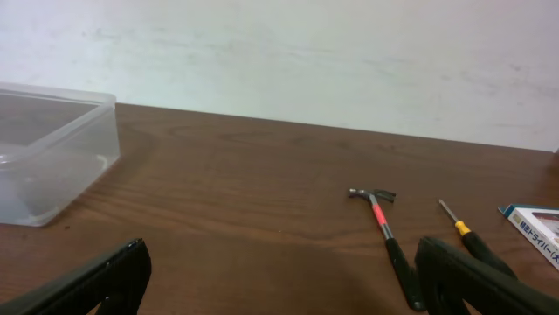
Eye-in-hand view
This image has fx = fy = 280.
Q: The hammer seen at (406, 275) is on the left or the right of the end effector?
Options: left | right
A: right
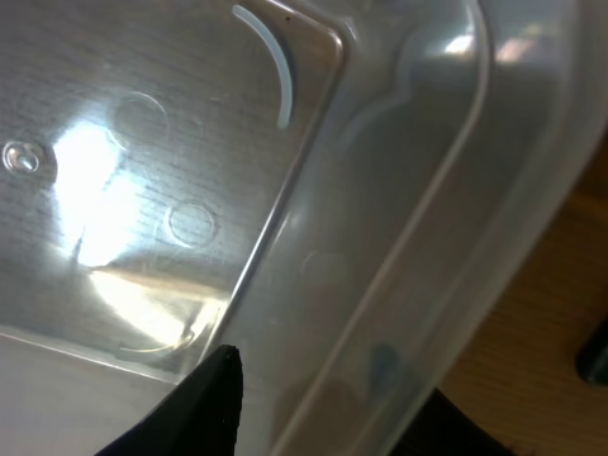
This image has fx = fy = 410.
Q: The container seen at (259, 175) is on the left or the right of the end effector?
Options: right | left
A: left
